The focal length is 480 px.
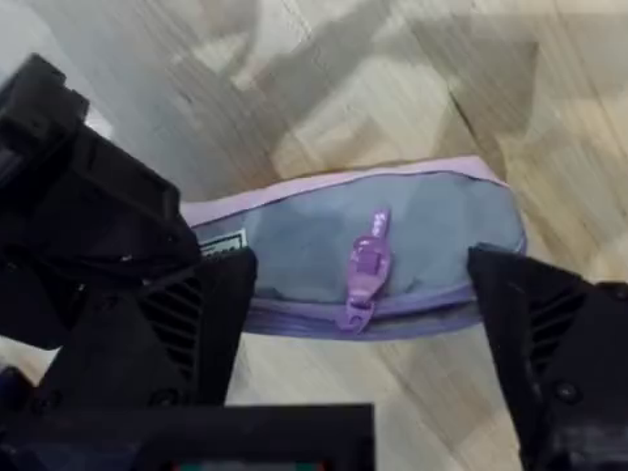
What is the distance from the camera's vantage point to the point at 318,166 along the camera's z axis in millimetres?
300

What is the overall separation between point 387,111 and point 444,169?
1.96 inches

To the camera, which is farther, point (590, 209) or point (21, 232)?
point (590, 209)

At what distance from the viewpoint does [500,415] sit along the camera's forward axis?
1.098ft

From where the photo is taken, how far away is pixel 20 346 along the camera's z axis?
0.41 m

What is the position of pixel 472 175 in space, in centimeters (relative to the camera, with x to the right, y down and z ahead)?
(8.7, -3.3, 25.4)

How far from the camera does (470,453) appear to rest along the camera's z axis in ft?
1.16

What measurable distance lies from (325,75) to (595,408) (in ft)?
0.75

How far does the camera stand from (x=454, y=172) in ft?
0.84

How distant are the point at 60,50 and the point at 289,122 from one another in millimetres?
151

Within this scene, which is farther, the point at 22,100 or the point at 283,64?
the point at 283,64

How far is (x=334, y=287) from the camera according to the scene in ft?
0.72

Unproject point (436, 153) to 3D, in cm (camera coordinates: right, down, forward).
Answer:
(7.3, -4.9, 27.9)

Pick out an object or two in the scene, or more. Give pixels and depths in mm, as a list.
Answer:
- bag (419,223): 228 mm

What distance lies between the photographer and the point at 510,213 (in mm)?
232

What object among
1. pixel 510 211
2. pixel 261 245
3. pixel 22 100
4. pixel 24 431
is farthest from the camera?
pixel 261 245

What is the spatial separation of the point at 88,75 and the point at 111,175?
5.97 inches

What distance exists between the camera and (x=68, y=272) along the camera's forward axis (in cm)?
21.4
